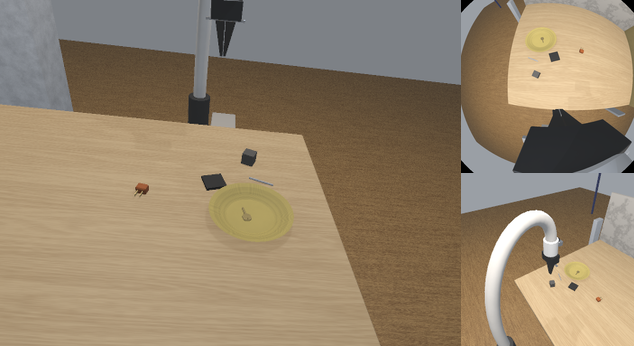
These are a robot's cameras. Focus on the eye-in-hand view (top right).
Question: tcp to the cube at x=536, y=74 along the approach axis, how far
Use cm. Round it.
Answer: 24cm in the pointing direction.

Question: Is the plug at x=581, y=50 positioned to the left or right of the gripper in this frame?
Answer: My answer: right.

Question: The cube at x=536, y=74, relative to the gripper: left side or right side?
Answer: The answer is left.

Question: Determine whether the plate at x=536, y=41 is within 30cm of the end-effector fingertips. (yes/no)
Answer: no

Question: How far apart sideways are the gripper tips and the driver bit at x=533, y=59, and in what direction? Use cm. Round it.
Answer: Just about 12cm left.

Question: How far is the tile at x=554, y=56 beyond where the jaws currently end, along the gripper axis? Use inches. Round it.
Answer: I'd say 11in.

